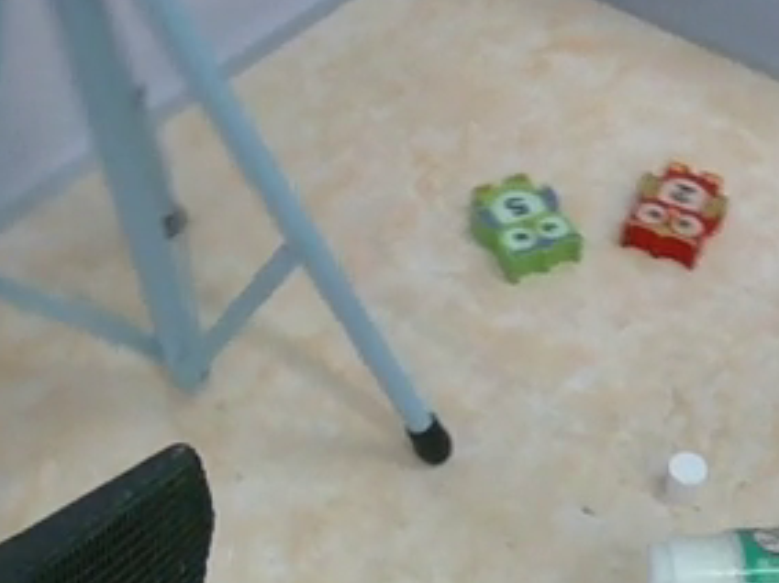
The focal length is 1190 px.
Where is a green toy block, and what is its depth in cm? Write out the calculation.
Pixel: (524, 232)
Opposite edges: (478, 241), (561, 211)
Size in the image = √((561 − 478)² + (241 − 211)²) = 88 px
Physical size ≈ 5.3 cm
Distance from the camera = focal length × physical size / size in the image = 1190 × 5.3 / 88 = 71.7 cm
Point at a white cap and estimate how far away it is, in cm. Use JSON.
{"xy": [686, 466], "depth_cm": 60.7}
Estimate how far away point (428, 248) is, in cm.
73.0
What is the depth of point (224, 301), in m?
0.696
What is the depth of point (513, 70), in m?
0.849
